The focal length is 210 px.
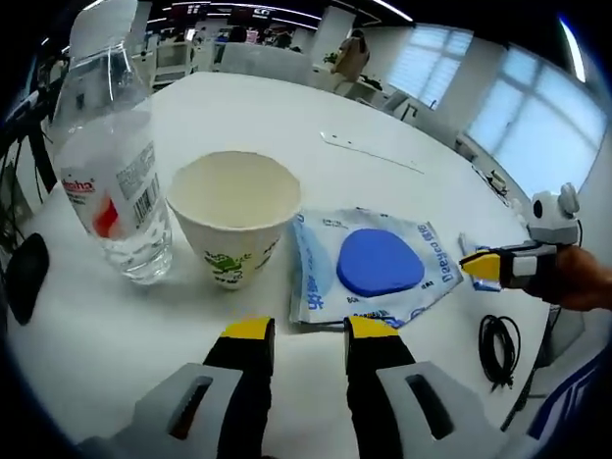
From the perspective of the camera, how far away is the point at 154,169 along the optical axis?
0.085 m

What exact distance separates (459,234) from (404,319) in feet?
0.868

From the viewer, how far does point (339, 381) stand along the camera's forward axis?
12.1 cm

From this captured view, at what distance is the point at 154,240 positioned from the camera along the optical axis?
102 mm

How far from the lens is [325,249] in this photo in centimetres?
18.4

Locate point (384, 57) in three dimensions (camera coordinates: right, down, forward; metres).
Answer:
(1.744, -3.855, 3.188)

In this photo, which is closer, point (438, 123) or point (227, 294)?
point (227, 294)

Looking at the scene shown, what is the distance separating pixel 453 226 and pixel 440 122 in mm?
1467

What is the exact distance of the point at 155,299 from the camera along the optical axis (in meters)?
0.118

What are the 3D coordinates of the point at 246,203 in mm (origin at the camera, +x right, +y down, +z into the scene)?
(-39, -17, 131)

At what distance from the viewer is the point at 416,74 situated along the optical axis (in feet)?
8.308

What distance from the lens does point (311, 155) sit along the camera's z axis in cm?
31.7

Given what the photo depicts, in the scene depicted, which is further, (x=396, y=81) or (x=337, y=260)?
(x=396, y=81)

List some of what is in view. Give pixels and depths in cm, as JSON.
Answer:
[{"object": "white table", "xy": [284, 123], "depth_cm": 38.0}]

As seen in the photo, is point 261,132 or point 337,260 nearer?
point 337,260

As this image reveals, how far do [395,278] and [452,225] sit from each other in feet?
0.818

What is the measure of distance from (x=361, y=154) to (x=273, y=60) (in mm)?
752

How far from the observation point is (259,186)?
0.415ft
